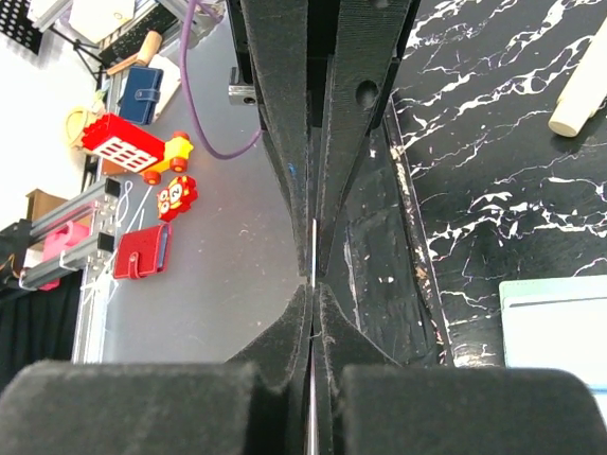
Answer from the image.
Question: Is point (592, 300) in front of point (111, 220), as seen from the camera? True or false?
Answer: true

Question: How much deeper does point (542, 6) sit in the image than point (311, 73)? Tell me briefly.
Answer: 26.0cm, approximately.

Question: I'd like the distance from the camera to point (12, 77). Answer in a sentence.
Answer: The camera is 250.0cm from point (12, 77).

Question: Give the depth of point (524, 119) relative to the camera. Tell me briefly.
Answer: About 38.2cm.

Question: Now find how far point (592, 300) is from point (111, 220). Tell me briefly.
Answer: Roughly 72.0cm in a straight line.

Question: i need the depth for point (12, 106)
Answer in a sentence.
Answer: It's about 246.5cm away.

